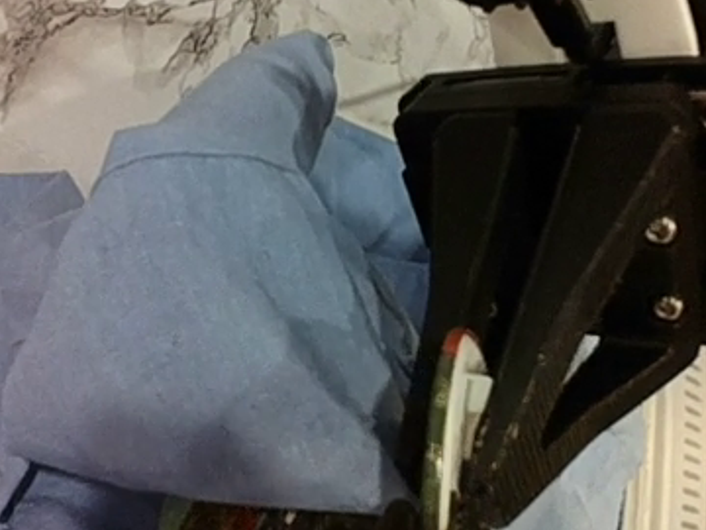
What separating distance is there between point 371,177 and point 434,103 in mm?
147

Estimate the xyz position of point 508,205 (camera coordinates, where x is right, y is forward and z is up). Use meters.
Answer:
(0.031, 0.130, 0.012)

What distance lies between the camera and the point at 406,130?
0.158m

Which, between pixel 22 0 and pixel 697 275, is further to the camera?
pixel 22 0

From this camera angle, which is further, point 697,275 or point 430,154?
point 430,154

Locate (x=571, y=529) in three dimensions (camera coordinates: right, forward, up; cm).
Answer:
(8.9, 25.8, -11.4)

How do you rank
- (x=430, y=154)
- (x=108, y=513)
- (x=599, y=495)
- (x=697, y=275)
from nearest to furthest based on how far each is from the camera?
1. (x=697, y=275)
2. (x=430, y=154)
3. (x=108, y=513)
4. (x=599, y=495)

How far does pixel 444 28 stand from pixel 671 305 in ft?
0.984

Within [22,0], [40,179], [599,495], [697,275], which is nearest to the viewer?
[697,275]

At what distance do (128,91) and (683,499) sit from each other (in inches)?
14.85

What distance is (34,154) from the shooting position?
242 millimetres

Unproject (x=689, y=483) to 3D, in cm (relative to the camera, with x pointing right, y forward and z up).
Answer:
(20.3, 36.5, -14.2)

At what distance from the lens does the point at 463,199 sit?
12.9 cm

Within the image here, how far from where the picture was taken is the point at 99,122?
261mm

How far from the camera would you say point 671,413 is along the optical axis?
0.379 m

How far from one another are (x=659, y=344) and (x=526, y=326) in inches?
1.89

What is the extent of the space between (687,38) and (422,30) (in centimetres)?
26.3

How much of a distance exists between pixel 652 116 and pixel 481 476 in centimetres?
7.3

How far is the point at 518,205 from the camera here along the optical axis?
0.439ft

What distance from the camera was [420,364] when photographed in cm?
11.5

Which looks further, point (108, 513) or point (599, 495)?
point (599, 495)

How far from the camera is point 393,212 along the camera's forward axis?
0.295 meters

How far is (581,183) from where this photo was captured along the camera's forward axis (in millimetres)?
117
